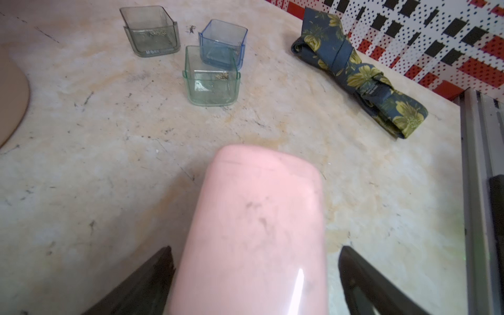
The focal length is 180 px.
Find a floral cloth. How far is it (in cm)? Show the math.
Pixel: (323, 46)
Edge pixels: (302, 24), (420, 122)
Apparent size = sqrt((420 - 302)^2 + (122 - 24)^2) = 153 px
Actual size ≈ 19.9 cm
Distance = focal length * actual size / apparent size = 180 * 19.9 / 153 = 23.4 cm
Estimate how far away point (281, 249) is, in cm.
6.7
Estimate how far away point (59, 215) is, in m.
0.12
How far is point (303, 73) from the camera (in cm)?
26.0
